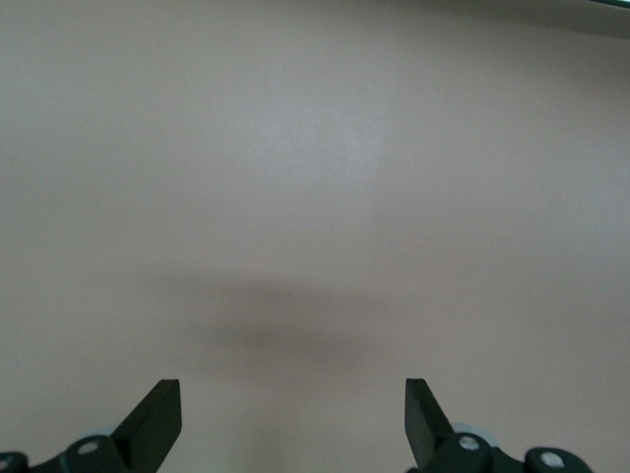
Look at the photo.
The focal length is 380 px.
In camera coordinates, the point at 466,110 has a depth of 599 mm.
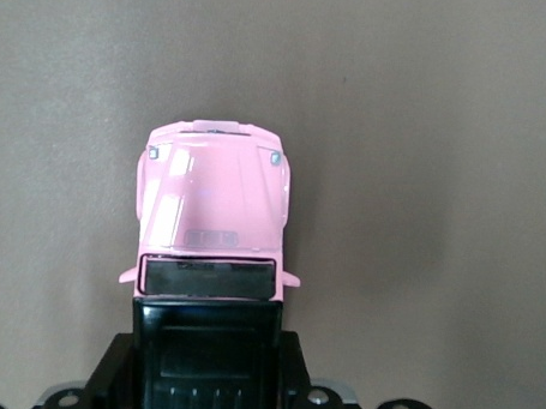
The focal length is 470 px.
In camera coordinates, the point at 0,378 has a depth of 180 mm.
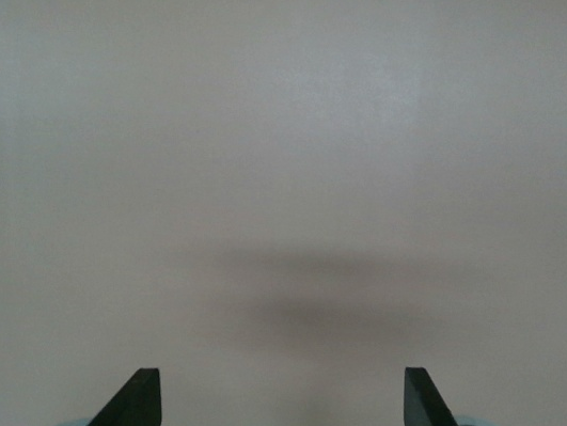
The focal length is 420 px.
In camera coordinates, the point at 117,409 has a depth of 125 mm.
